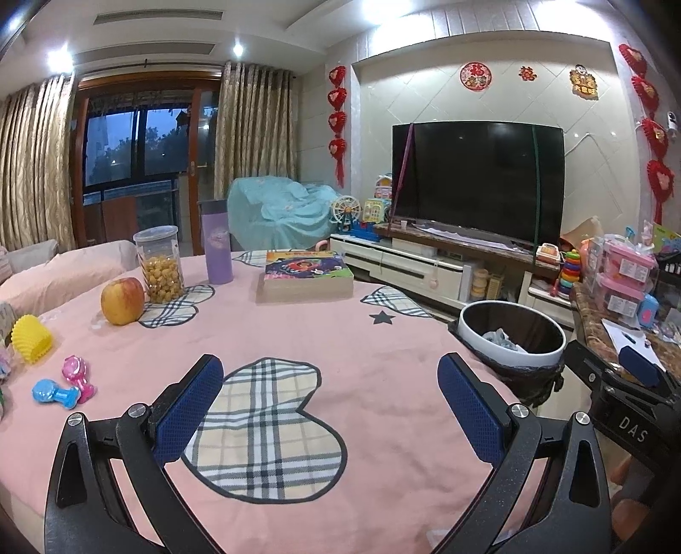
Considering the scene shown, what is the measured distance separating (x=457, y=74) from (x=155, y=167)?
12.349 feet

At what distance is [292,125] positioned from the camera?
259.0cm

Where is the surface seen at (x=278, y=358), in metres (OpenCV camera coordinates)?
(-0.063, 0.098, 0.320)

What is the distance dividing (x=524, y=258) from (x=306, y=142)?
2.443 m

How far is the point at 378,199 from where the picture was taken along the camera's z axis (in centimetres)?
190.4

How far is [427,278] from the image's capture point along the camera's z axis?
1.479 metres

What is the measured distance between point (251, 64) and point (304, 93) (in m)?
0.719

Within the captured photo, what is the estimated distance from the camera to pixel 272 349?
339 mm

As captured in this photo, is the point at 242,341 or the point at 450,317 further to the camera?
the point at 450,317

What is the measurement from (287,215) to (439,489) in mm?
2045

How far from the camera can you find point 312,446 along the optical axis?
0.644 feet

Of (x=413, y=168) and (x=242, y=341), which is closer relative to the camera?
(x=242, y=341)

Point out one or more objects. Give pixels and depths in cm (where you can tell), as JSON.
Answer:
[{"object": "pink tablecloth", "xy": [340, 341], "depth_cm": 36.5}, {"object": "snack jar", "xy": [159, 264], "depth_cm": 44.6}, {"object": "book", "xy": [304, 275], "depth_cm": 50.2}, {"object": "apple", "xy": [122, 300], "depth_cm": 33.6}, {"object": "trash bin", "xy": [513, 341]}, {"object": "purple bottle", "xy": [218, 243], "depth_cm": 52.9}]

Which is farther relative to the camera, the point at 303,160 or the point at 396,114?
the point at 303,160

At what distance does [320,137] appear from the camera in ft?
8.001

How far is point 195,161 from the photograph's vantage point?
7.275 feet

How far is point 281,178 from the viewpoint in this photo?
2446mm

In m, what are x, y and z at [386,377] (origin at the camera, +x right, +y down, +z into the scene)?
(0.067, 0.113, 0.288)
